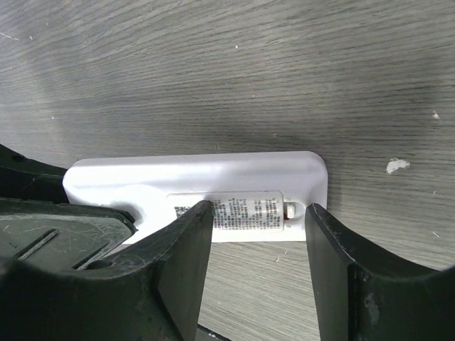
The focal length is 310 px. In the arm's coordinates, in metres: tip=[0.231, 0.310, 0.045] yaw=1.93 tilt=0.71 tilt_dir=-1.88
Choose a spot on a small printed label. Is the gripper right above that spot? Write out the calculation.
Small printed label: pixel (235, 211)
Where the gripper would land: (258, 208)
Gap right in the image ≈ -0.006 m
Gap up in the image ≈ 0.000 m
Image right, in the arm's axes = (cos(yaw), sin(yaw)) = (cos(1.93), sin(1.93)) = (-0.352, 0.936)
Image up, in the arm's axes = (-sin(yaw), cos(yaw)) = (-0.936, -0.352)
Move = gap right * image right + gap up * image up = -0.006 * (-0.352, 0.936) + 0.000 * (-0.936, -0.352) = (0.002, -0.006) m
Goal = tip + move = (0.231, 0.310) + (0.002, -0.006) = (0.233, 0.304) m
Distance to move = sqrt(0.002^2 + (-0.006)^2) = 0.006 m
Lined up (within 0.02 m)? 0.006 < 0.02, so yes
